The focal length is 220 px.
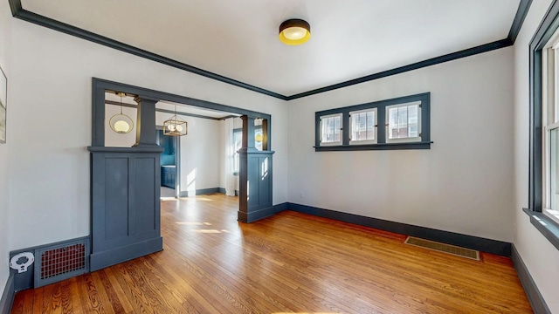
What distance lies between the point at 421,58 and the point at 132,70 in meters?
3.89

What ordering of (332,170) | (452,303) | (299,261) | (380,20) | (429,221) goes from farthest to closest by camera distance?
(332,170)
(429,221)
(299,261)
(380,20)
(452,303)

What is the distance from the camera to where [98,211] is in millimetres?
2537

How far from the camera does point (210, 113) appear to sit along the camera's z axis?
7.09 m

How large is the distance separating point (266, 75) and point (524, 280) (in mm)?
3958

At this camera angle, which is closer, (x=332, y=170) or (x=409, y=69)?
(x=409, y=69)

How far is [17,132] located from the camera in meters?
2.10

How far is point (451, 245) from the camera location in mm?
3088

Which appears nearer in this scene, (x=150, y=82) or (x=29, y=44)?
(x=29, y=44)

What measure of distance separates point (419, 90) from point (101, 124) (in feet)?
14.0

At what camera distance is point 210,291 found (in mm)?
2111

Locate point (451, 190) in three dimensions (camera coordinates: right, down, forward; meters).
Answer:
(2.38, 0.47, 3.11)

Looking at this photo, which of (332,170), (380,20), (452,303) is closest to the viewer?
(452,303)

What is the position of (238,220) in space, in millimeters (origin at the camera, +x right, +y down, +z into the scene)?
(-818, 1248, 4422)

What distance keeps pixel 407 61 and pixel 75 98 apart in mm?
4231

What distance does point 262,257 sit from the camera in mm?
2799

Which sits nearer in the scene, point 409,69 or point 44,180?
point 44,180

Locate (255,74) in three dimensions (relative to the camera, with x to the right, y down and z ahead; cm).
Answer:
(-40, -138, 375)

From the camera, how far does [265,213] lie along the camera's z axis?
462cm

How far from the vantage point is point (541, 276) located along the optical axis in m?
1.74

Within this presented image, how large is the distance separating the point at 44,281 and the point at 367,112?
4.70 meters

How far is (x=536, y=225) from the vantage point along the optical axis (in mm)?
1715

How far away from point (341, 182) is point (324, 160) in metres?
0.55
